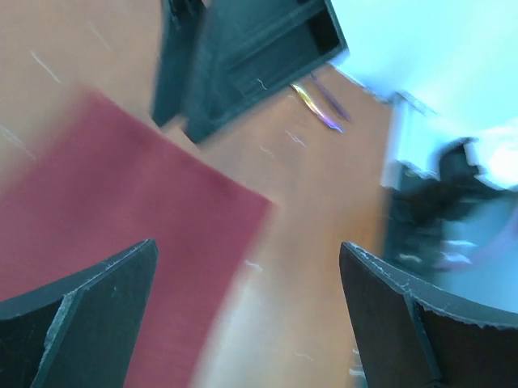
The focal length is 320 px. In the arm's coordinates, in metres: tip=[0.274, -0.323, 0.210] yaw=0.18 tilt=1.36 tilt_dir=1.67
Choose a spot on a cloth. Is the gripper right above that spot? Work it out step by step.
Cloth: at (116, 186)
Spot straight below the gripper: (177, 309)
Error right in the image ≈ -0.078 m
Error up in the image ≈ 0.113 m
Image right, in the arm's axes = (cos(yaw), sin(yaw)) = (cos(0.18), sin(0.18)) = (0.984, 0.179)
Image up, in the arm's axes = (-sin(yaw), cos(yaw)) = (-0.179, 0.984)
Move = error right × image right + error up × image up = -0.078 × (0.984, 0.179) + 0.113 × (-0.179, 0.984) = (-0.097, 0.097) m
New position = tip + move = (0.274, -0.323) + (-0.097, 0.097) = (0.177, -0.226) m
Distance to move = √((-0.097)² + 0.097²) = 0.137 m
Lined up (within 0.02 m)? 0.137 ≥ 0.02, so no
